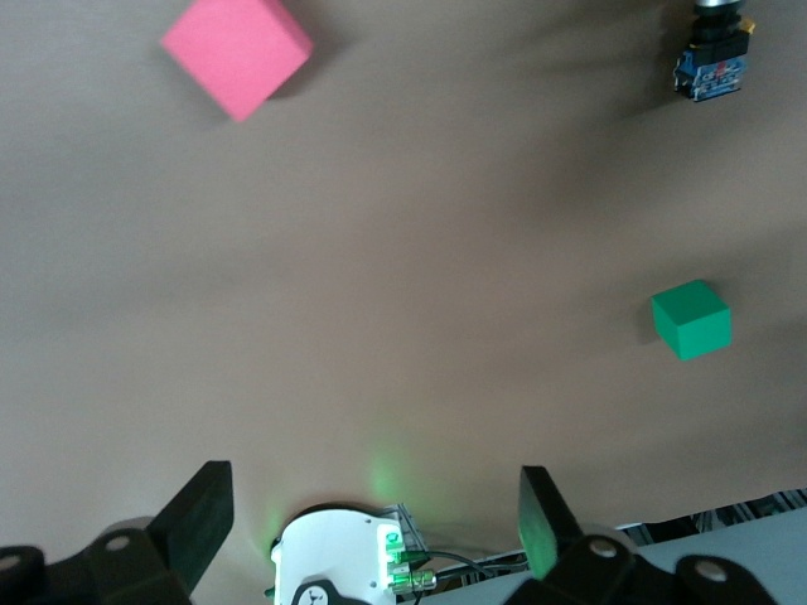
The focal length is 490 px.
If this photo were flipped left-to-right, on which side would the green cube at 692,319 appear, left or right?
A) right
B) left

B)

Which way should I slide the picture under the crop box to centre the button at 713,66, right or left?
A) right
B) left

B)

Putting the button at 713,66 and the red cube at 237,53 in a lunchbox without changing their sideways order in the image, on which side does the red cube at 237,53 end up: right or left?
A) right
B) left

B)

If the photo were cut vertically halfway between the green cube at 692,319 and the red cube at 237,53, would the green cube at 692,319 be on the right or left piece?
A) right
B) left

A)

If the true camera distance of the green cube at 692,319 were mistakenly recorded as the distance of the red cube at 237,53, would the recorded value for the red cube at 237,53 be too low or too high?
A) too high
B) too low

A)

